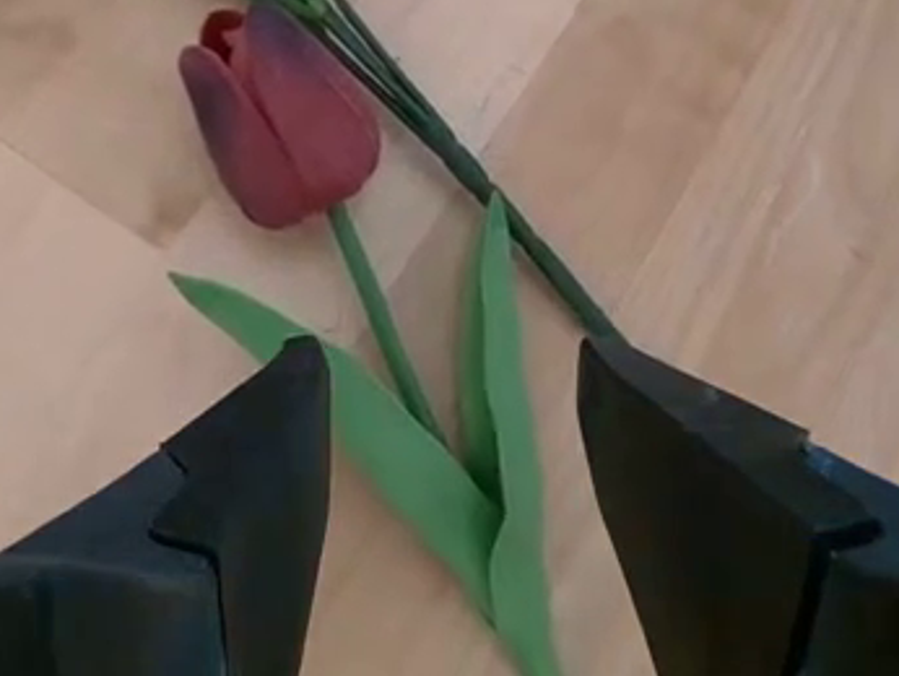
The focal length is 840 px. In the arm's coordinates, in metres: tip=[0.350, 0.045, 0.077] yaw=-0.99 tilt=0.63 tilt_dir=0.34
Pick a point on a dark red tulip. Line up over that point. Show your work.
Dark red tulip: pixel (281, 115)
Where the gripper would land: (363, 421)
Error right in the image ≈ -0.020 m
Error up in the image ≈ 0.057 m
Image right, in the arm's axes = (cos(yaw), sin(yaw)) = (cos(-0.99), sin(-0.99)) = (0.549, -0.836)
Image up, in the arm's axes = (-sin(yaw), cos(yaw)) = (0.836, 0.549)
Move = error right × image right + error up × image up = -0.020 × (0.549, -0.836) + 0.057 × (0.836, 0.549) = (0.037, 0.048) m
Target = tip + move = (0.350, 0.045) + (0.037, 0.048) = (0.387, 0.093) m
Distance to move = √(0.037² + 0.048²) = 0.061 m
Lined up already (within 0.02 m)? 0.061 ≥ 0.02, so no
